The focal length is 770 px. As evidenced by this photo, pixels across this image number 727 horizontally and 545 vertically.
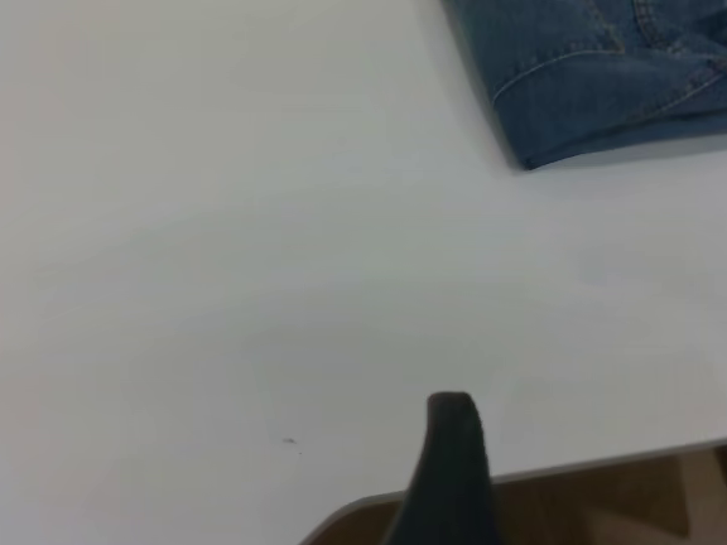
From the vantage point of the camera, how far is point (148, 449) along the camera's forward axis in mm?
393

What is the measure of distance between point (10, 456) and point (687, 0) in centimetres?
49.0

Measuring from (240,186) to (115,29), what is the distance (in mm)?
163

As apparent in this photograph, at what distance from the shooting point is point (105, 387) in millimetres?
410

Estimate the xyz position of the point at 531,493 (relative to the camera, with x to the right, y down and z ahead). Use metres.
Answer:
(0.087, 0.114, 0.400)

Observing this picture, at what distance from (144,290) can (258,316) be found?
2.64 inches

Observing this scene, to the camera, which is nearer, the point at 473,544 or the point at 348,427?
the point at 473,544

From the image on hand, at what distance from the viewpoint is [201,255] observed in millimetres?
453

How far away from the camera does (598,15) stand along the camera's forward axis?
0.505m

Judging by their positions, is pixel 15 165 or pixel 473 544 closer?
pixel 473 544

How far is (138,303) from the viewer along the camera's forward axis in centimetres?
43.7

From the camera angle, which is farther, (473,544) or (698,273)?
(698,273)

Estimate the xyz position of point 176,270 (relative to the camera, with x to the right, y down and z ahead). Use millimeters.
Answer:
(-108, -1, 448)

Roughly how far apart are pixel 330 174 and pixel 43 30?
23.4 cm

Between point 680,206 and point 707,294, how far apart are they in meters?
0.062

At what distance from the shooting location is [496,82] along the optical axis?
1.595ft

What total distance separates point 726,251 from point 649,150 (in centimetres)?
8.2

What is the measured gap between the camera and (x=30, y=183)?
18.81 inches

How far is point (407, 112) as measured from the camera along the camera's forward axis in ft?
1.670

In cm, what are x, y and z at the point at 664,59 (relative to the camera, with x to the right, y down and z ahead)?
(19.1, -13.5, 49.3)

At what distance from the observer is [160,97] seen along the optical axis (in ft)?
1.684
